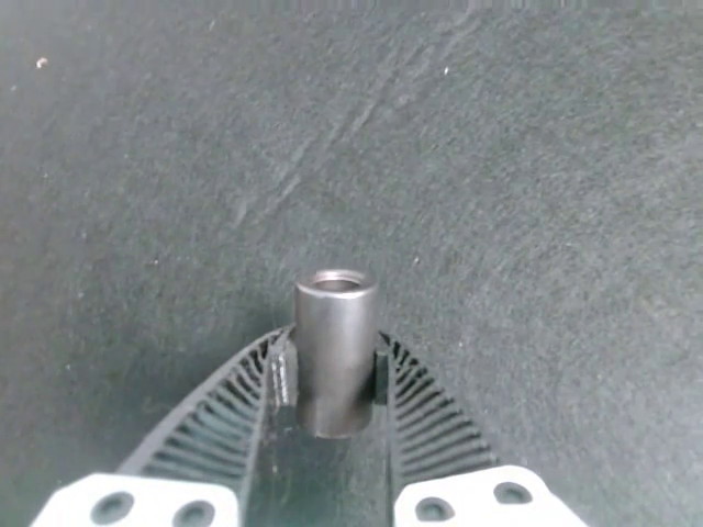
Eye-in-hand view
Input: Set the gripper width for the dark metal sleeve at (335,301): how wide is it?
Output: Roughly 1.8 cm
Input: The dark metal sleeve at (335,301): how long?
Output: Roughly 4.1 cm
